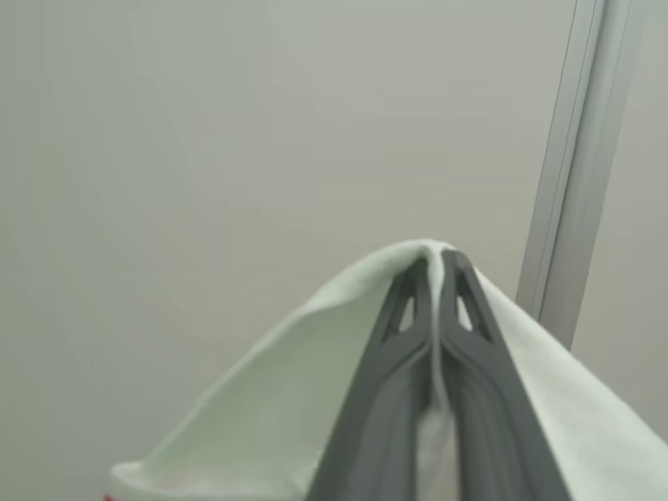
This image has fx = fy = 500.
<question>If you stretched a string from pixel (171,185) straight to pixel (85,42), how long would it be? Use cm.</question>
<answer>11.2 cm</answer>
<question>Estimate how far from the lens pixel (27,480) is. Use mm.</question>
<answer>417 mm</answer>
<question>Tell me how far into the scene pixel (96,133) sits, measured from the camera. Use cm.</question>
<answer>38.7 cm</answer>
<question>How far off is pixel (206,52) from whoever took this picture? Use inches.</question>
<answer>15.2 in</answer>
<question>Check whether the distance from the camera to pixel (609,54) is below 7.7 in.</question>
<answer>no</answer>
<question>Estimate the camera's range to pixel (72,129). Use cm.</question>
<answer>38.7 cm</answer>
